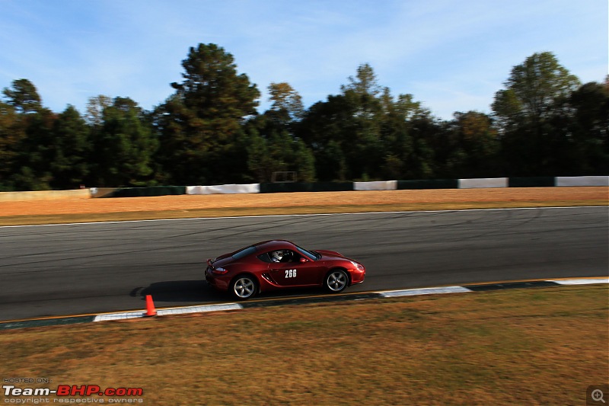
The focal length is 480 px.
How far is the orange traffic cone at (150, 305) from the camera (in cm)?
852.3
